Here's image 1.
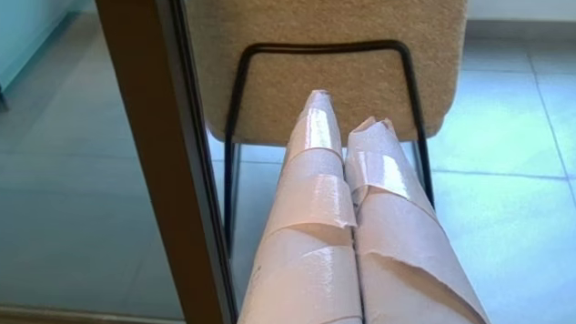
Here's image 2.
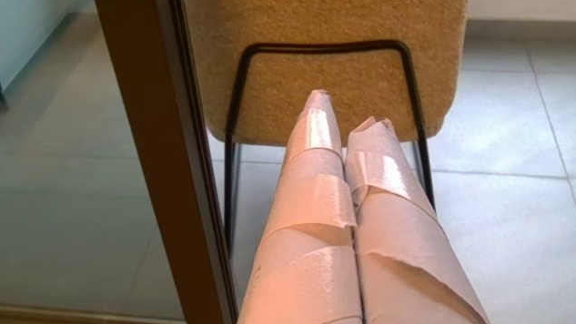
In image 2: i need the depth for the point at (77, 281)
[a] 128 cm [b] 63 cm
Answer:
a
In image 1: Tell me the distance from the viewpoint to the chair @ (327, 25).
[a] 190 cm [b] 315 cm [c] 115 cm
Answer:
c
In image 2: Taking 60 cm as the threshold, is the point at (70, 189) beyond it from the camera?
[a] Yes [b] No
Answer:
a
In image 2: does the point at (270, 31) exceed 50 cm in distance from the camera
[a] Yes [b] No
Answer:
a
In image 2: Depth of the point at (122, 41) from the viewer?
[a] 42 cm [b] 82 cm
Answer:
b
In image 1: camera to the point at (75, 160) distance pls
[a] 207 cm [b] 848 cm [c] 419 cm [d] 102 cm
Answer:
d
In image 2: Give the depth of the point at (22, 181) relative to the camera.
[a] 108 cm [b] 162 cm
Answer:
a
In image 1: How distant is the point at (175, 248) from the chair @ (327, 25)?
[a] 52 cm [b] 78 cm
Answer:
a
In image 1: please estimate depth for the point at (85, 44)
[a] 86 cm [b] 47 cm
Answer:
a
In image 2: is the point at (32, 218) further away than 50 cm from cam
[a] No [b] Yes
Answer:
b
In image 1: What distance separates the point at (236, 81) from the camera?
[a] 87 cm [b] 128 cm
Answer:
b
